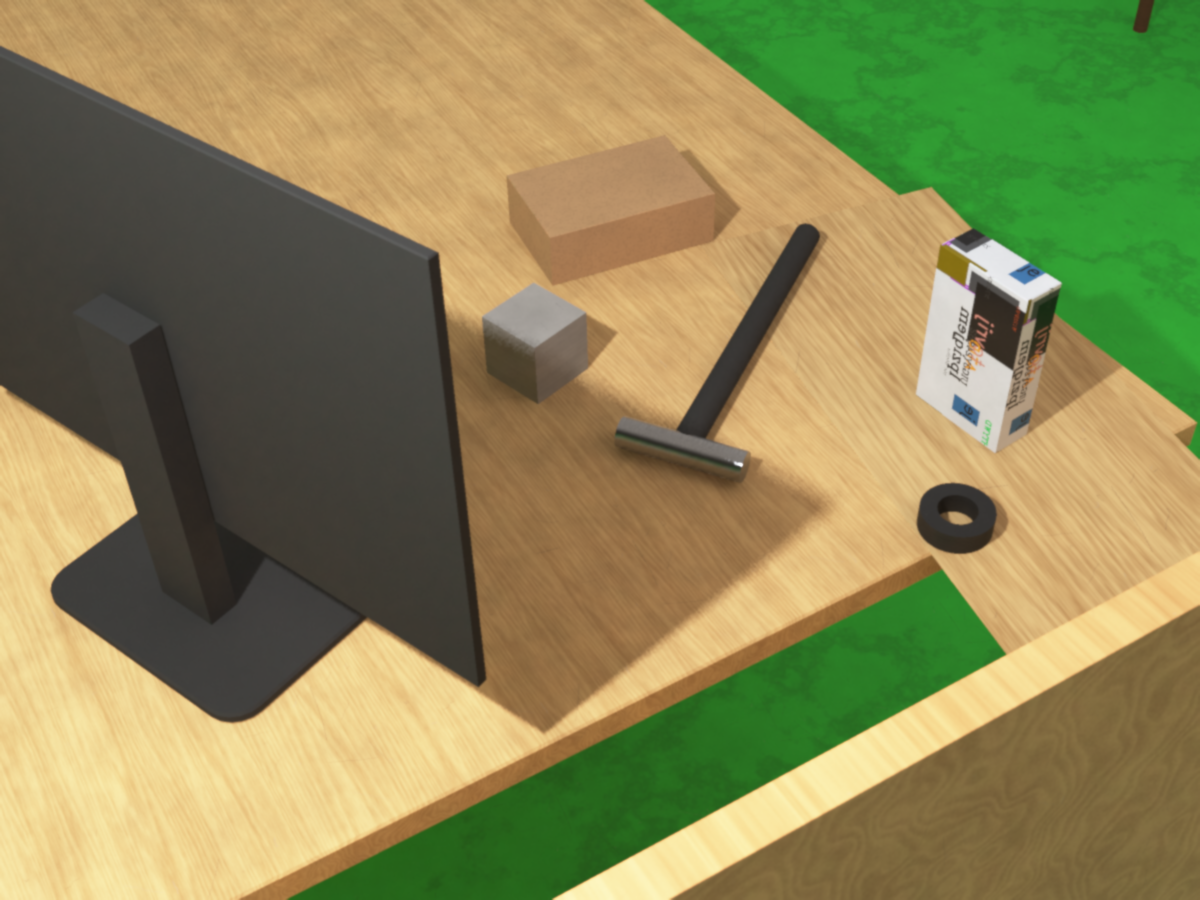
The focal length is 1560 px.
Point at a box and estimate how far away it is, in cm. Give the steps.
Location: (986, 338)
Edges: (927, 327), (1044, 354)
Span in the image = √((1044 − 927)² + (354 − 327)²) = 120 px
Real span ≈ 9.9 cm
Distance from the camera = focal length × real span ÷ span in the image = 1560 × 9.9 ÷ 120 = 128.7 cm
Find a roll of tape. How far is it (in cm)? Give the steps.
Location: (952, 532)
Edges: (918, 510), (993, 525)
Span in the image = √((993 − 918)² + (525 − 510)²) = 76 px
Real span ≈ 5.8 cm
Distance from the camera = focal length × real span ÷ span in the image = 1560 × 5.8 ÷ 76 = 119.1 cm
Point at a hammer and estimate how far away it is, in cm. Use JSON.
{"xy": [723, 379], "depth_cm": 132.3}
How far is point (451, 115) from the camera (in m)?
1.684
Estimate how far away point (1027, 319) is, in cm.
119.1
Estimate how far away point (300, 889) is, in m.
1.034
